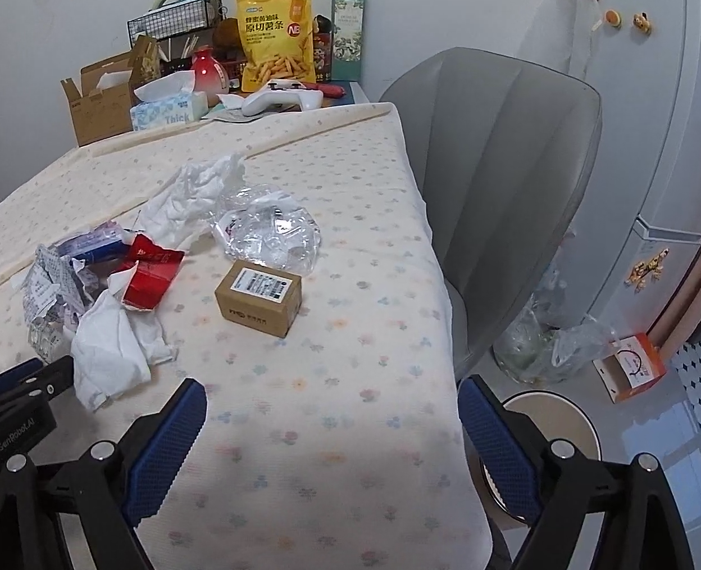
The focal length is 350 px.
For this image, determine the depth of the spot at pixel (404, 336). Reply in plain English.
Around 21.3 centimeters.
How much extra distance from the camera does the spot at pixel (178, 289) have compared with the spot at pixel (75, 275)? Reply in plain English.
Roughly 5.0 centimeters farther from the camera.
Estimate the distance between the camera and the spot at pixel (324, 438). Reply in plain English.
Around 16.3 centimeters.
